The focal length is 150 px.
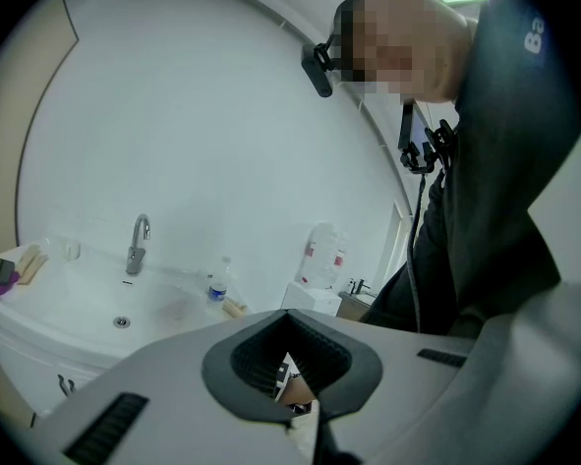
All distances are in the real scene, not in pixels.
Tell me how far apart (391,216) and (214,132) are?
295.4 centimetres

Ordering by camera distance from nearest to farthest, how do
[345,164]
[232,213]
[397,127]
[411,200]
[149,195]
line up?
1. [149,195]
2. [232,213]
3. [345,164]
4. [397,127]
5. [411,200]

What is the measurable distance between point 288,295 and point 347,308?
843mm

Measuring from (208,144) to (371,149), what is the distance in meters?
1.764

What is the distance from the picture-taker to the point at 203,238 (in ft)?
2.158

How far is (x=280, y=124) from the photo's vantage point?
0.810 meters

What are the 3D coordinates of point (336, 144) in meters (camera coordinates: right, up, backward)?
(0.399, 0.762, -1.152)

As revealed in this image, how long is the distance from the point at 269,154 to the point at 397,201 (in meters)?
2.746

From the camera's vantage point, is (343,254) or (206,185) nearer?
(206,185)

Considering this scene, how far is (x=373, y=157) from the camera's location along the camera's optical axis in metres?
1.603

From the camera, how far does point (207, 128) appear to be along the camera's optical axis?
575 millimetres

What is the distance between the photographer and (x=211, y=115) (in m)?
0.569

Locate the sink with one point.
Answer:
[88, 311]

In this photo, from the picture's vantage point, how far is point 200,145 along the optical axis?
0.573 meters

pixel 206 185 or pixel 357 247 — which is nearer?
pixel 206 185

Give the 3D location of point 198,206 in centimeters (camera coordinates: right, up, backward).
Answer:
(-43.2, 12.4, -62.2)

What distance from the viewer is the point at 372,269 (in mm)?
2051

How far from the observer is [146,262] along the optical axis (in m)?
0.497
